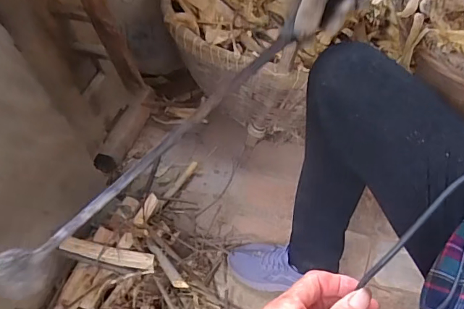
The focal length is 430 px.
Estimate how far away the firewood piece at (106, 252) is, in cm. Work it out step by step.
Edge pixels: (60, 244), (154, 264)
Actual span ≈ 17.5 cm
Apparent span = √((154 − 60)² + (264 − 244)²) = 96 px
Depth = focal length × actual span / apparent span = 430 × 17.5 / 96 = 78.4 cm
